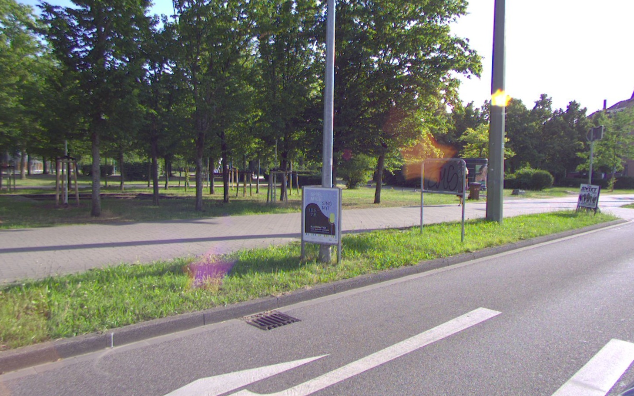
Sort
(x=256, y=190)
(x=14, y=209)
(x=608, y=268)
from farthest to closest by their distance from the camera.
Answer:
(x=256, y=190), (x=14, y=209), (x=608, y=268)

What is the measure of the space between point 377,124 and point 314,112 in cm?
237

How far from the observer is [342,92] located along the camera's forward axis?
16.8m

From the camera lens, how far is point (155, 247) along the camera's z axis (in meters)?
7.08

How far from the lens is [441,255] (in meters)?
8.08

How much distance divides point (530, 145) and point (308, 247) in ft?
207

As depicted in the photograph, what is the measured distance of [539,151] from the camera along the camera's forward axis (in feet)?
203

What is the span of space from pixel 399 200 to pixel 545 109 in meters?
54.2

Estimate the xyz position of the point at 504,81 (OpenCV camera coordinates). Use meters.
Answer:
(5.41, -3.28, 12.87)

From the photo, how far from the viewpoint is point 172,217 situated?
10.7 meters

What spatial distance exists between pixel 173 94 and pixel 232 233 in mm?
8317

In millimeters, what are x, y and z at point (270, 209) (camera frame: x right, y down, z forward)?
(-1463, 351, 13324)

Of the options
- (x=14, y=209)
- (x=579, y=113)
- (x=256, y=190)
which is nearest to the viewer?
(x=14, y=209)

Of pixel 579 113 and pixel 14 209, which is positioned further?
pixel 579 113

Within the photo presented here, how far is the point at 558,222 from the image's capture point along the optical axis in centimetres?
1383

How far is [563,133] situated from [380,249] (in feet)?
222

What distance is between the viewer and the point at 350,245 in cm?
802

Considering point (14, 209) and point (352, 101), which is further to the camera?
point (352, 101)

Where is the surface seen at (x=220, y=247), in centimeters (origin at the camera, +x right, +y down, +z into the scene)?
(-165, 82, 731)

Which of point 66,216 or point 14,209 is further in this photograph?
point 14,209

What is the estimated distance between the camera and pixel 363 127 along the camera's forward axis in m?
16.4

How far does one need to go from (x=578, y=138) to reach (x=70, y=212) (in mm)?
67945

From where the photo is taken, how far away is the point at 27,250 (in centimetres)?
634
